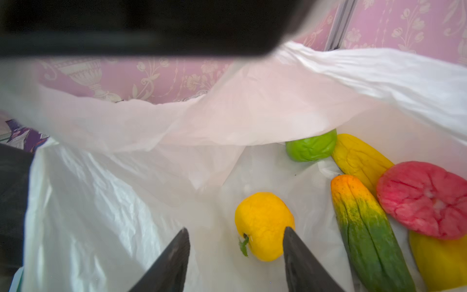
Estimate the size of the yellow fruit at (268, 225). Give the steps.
Actual size ≈ 6.3 cm
Opposite edges: (238, 232), (294, 220)
Size in the image = sqrt((294 - 238)^2 + (232 - 220)^2) = 57 px
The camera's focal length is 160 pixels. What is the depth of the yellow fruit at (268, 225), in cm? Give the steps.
Depth = focal length * actual size / size in the image = 160 * 6.3 / 57 = 17.7 cm
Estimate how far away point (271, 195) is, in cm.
19.6
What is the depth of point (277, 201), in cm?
18.7
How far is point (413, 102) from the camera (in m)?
0.08
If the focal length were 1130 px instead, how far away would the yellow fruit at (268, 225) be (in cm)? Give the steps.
Depth = focal length * actual size / size in the image = 1130 * 6.3 / 57 = 124.9 cm
